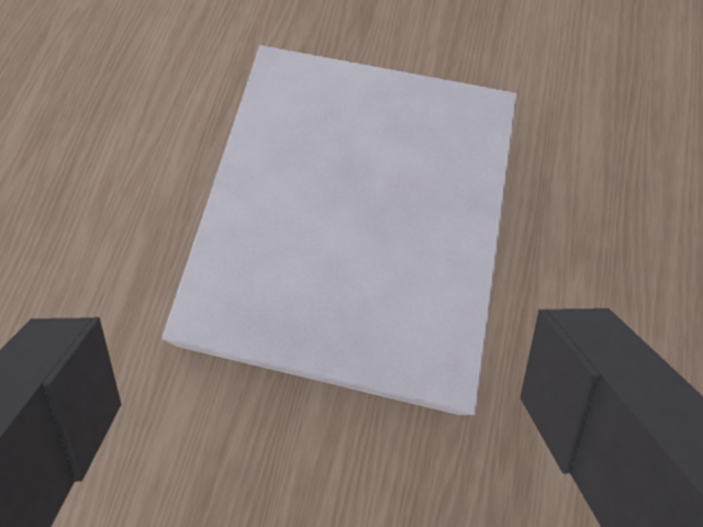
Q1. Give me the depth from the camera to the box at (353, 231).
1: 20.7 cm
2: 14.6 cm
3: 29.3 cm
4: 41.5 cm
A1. 1

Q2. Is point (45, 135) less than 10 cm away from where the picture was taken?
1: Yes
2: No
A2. 2

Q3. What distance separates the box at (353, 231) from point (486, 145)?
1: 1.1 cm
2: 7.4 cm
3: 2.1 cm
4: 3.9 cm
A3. 2

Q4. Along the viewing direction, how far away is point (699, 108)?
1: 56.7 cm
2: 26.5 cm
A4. 2

